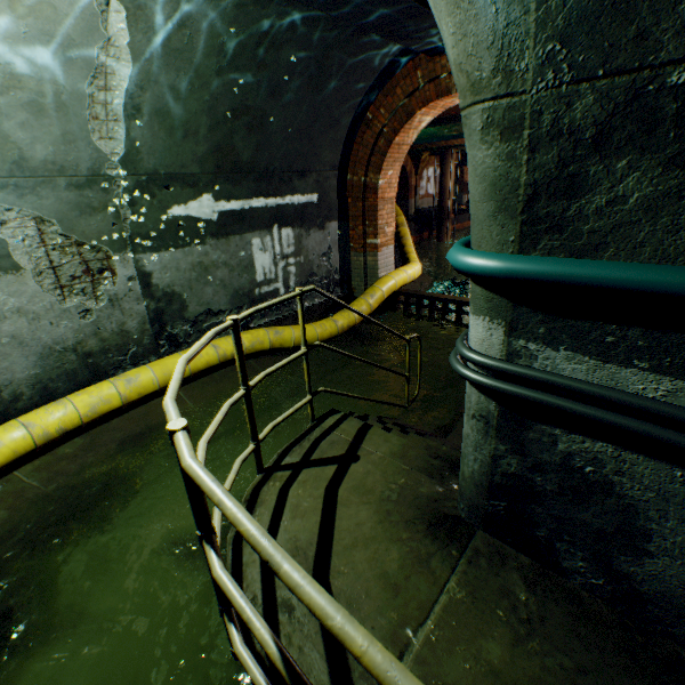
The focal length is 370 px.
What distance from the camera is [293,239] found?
6845mm

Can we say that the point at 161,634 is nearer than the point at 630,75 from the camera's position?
No

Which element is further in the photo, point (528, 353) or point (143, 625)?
point (143, 625)

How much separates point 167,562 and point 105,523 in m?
0.87

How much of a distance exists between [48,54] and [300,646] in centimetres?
496

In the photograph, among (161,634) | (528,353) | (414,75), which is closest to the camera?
(528,353)

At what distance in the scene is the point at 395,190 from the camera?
7.78m

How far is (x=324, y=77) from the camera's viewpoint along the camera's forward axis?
5.38 metres

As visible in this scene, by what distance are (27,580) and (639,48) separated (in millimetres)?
4837

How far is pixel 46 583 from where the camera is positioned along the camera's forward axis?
9.92ft

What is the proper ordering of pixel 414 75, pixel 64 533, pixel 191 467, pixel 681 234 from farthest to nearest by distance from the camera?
pixel 414 75 → pixel 64 533 → pixel 681 234 → pixel 191 467

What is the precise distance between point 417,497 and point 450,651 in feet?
2.93

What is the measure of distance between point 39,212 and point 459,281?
28.8 m

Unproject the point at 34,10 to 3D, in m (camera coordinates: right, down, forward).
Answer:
(-2.53, -2.72, 2.94)

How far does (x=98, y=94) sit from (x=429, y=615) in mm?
5291

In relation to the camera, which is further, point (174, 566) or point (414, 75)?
point (414, 75)

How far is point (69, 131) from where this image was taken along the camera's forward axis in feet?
12.4

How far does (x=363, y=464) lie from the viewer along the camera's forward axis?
2822mm

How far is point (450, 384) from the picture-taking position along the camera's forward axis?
5512 mm

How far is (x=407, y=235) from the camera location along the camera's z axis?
34.7 feet

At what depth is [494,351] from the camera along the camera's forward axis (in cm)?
179

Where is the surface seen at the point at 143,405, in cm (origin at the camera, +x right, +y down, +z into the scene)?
(-271, 86, 492)

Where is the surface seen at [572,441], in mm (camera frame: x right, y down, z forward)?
(1047, 450, 1685)
